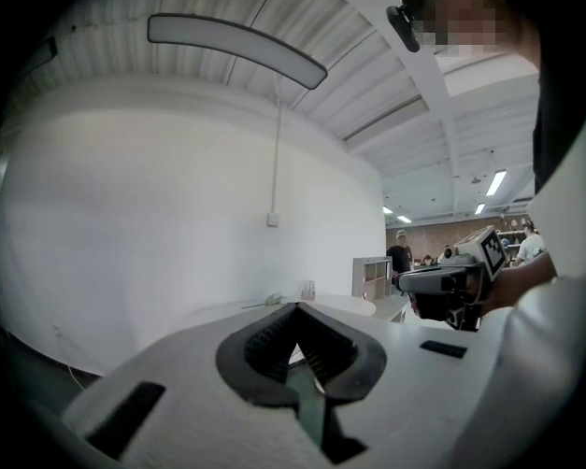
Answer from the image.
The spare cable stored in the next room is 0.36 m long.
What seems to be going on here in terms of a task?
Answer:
Someone seems to be using a hand-held gripper, but the exact task isn't clear.
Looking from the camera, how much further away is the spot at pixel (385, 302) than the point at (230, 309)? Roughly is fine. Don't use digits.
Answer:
Eighty-eight centimetres
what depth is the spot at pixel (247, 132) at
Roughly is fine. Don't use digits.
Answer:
Ninety-six centimetres
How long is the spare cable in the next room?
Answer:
0.36 m
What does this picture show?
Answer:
A fisheye view past dark gripper jaws shows a large white wall, a corrugated ceiling with lights, a person close by on the right, and other people in the background.
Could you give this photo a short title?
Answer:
Gripper view of a white-walled workspace
